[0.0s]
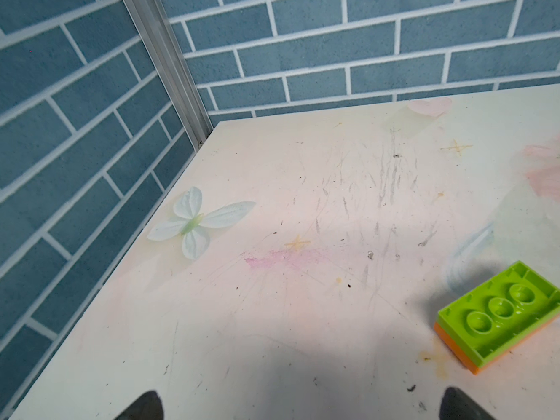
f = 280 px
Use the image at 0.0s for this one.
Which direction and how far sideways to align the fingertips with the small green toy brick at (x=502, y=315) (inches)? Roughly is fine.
5 right
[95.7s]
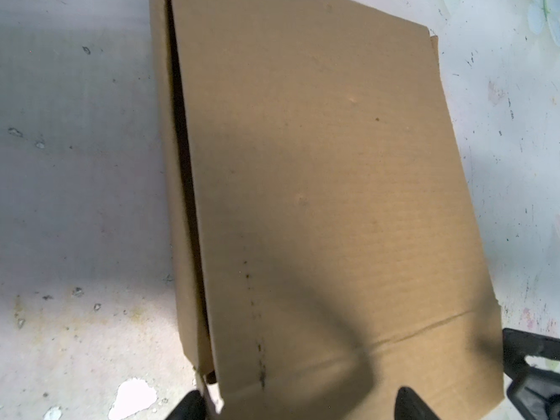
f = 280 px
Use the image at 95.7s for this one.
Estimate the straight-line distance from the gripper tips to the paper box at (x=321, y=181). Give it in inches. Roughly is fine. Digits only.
3
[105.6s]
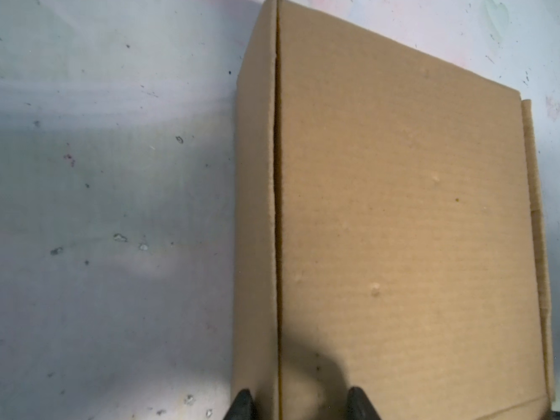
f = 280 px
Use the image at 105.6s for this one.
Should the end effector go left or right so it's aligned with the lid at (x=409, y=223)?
right
